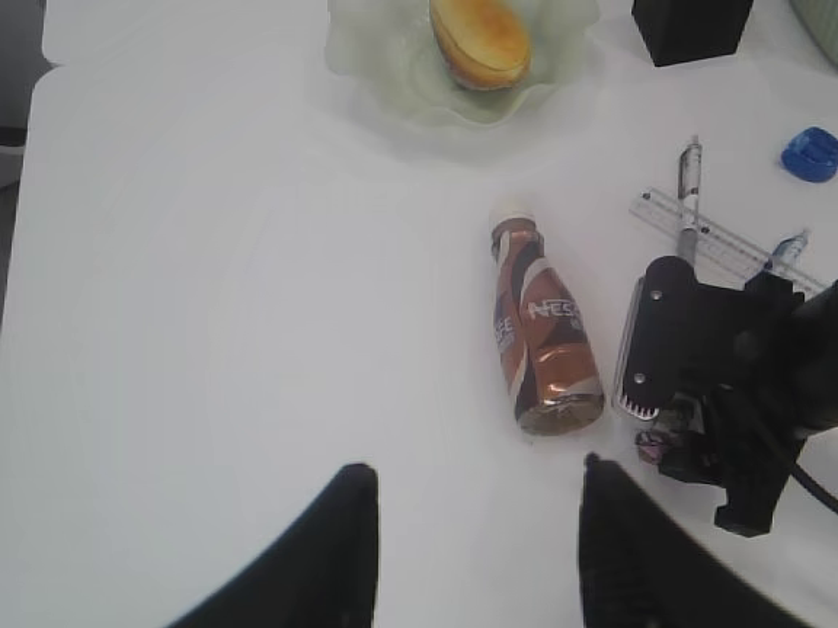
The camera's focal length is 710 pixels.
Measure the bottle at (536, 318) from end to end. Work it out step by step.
Real size ≈ 16.3 cm
Opposite edges: (507, 206), (566, 431)
Apparent size = √((566 − 507)² + (431 − 206)²) = 233 px
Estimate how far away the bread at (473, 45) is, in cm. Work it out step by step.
Real size ≈ 7.7 cm
Opposite edges: (438, 45), (530, 45)
Apparent size = 530 − 438 = 92 px
Depth = focal length × real size / apparent size = 710 × 7.7 / 92 = 59.4 cm
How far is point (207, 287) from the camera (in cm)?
52.7
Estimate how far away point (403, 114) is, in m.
0.591
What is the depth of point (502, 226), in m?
0.498
